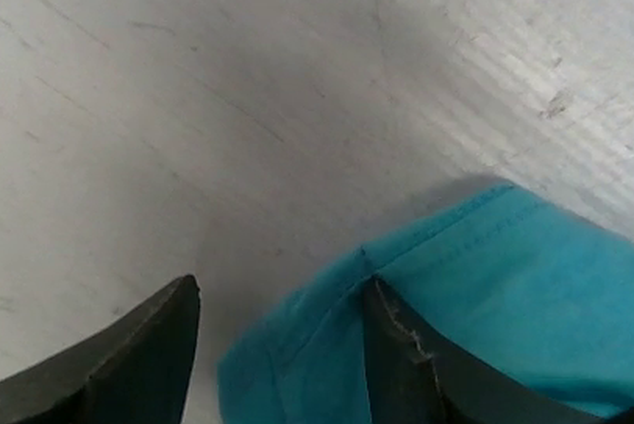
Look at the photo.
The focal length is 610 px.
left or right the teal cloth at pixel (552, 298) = Right
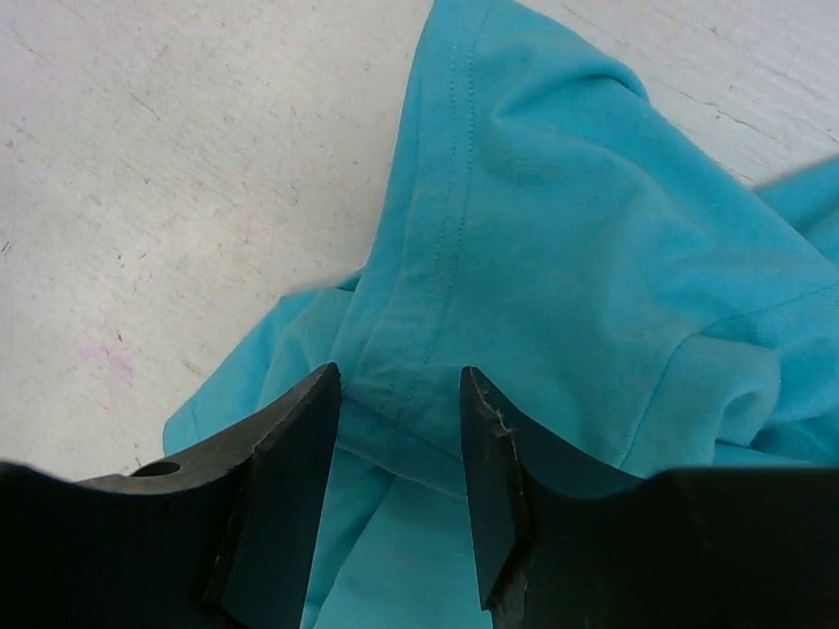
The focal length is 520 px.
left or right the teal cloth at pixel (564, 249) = Right
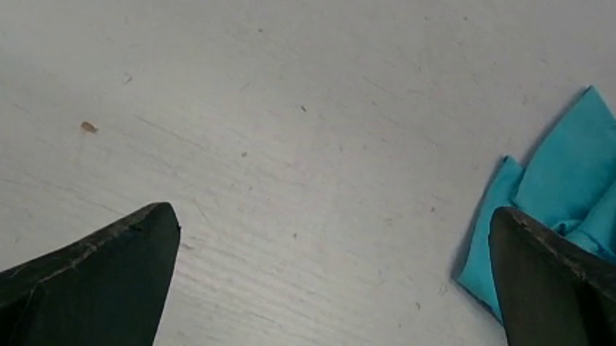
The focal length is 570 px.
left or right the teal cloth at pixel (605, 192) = Right
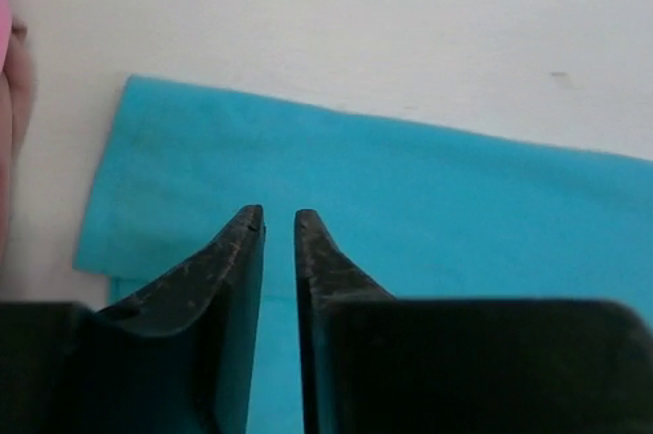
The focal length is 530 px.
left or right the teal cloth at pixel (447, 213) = Right
